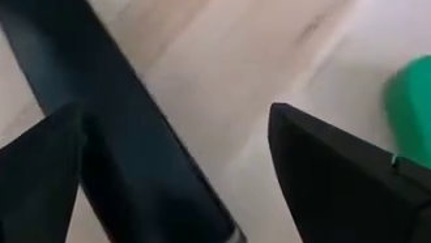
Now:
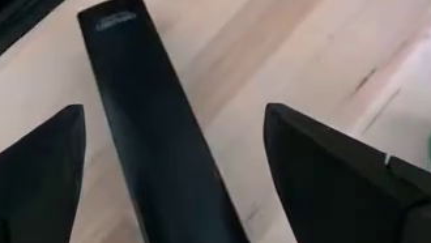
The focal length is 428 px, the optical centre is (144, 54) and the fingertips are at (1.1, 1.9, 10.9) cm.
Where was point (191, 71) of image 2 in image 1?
[119, 25]
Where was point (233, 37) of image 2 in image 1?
out of view
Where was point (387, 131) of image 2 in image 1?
[336, 79]
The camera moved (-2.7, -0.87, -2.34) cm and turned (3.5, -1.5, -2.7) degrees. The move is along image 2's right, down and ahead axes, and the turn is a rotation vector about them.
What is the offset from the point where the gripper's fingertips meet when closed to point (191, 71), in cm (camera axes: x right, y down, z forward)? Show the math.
Same point in image 1: (119, 25)
Lens distortion: small
With the camera's turn undone = (119, 25) rotated by (-3.5, 1.5, 2.7) degrees = (131, 50)
Disparity in x = 131 - 191 = -60 px
Pixels from centre = 131 - 144 = -13 px
Depth = (focal length * move right - pixels from centre * move ahead) / disparity = (428 * (-2.7) - (-13) * (-2.34)) / (-60) = (-1155.6 - 30.42) / (-60) = -1186.02 / (-60) = 19.8 cm
Right of the camera = (x - centre x) * depth / focal length = (191 - 144) * 19.8 / 428 = 2.2 cm
Down from the camera = (y - centre y) * depth / focal length = (71 - 54) * 19.8 / 428 = 0.8 cm
From the fingertips = (right, down, depth) - fingertips = (2.2, 0.8, 19.8) - (1.1, 1.9, 10.9) = (1.1, -1.1, 8.9) cm
Between the fingers? no
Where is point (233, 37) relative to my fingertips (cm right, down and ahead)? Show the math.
Same point in image 1: out of view, so can't triangulate
Depth: about 19.6 cm
Right of the camera = (x - centre x) * depth / focal length = (233 - 144) * 19.6 / 428 = 4.1 cm
Down from the camera = (y - centre y) * depth / focal length = (37 - 54) * 19.6 / 428 = -0.8 cm
From the fingertips = (right, down, depth) - fingertips = (4.1, -0.8, 19.6) - (1.1, 1.9, 10.9) = (3.0, -2.7, 8.7) cm
Between the fingers? no
